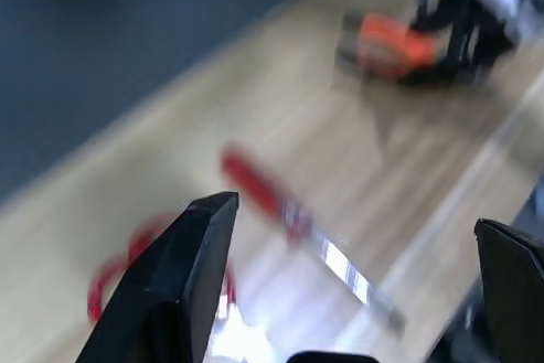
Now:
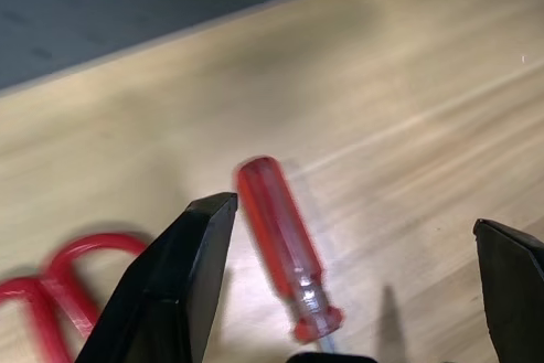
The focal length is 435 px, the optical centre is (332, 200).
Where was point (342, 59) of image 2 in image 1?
[265, 91]
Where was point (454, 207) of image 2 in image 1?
[360, 146]
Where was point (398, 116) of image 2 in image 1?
[310, 110]
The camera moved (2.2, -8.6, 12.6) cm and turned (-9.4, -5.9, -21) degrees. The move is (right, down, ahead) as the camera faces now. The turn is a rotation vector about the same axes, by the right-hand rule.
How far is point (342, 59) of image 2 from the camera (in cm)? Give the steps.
In image 1: (265, 91)
Lens distortion: small
Without the rotation = (265, 91) rotated by (9.4, 5.9, 21) degrees = (366, 4)
Shift in y = 4 - 59 = -55 px
Pixels from centre = 4 - 200 = -196 px
Depth = (focal length * move down - pixels from centre * move ahead) / shift = (435 * (-8.6) - (-196) * 12.6) / (-55) = (-3741 - (-2469.6)) / (-55) = -1271.4 / (-55) = 23.1 cm
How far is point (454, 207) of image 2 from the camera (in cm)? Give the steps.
In image 1: (360, 146)
Lens distortion: small
Without the rotation = (360, 146) rotated by (9.4, 5.9, 21) degrees = (438, 94)
Shift in y = 94 - 207 = -113 px
Pixels from centre = 94 - 200 = -106 px
Depth = (focal length * move down - pixels from centre * move ahead) / shift = (435 * (-8.6) - (-106) * 12.6) / (-113) = (-3741 - (-1335.6)) / (-113) = -2405.4 / (-113) = 21.3 cm
